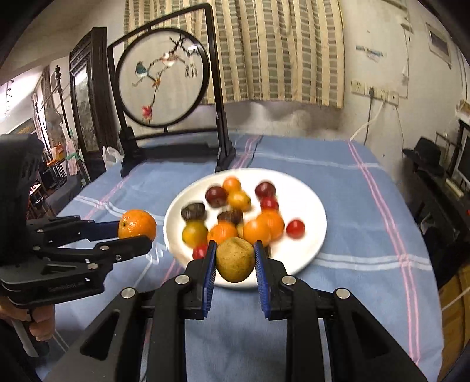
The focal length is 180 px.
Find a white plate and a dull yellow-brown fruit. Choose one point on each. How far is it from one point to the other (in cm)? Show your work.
White plate: pixel (311, 211), depth ≈ 27.8 cm
Dull yellow-brown fruit: pixel (235, 260), depth ≈ 10.0 cm
Gap across the image ≈ 12.5 cm
Depth gap = 27.8 - 10.0 = 17.8 cm
Distance = sqrt(gap across the image^2 + depth gap^2) = sqrt(12.5^2 + 17.8^2) = 21.8 cm
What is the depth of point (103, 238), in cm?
14.8
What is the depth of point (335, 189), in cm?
35.1
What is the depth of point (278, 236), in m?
0.247
